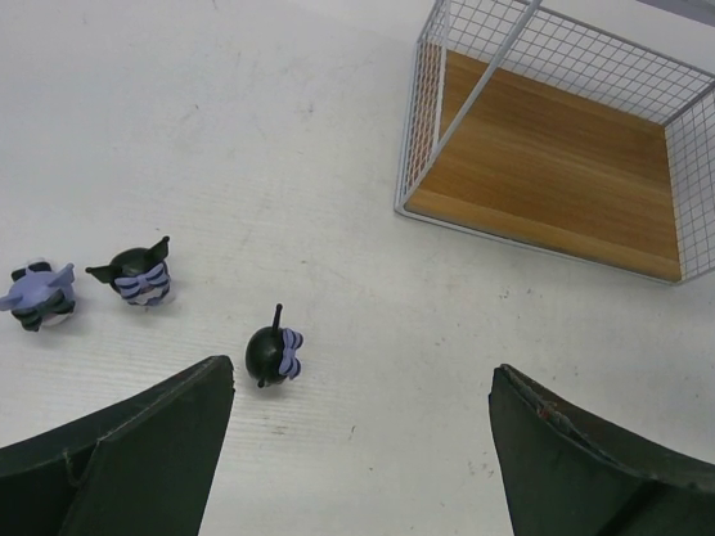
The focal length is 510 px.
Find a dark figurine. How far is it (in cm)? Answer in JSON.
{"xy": [135, 273], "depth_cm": 31.3}
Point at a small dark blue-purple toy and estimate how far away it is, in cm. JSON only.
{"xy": [40, 301], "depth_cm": 30.0}
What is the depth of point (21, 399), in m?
0.313
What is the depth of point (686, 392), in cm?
46.7
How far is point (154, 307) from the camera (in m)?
0.353
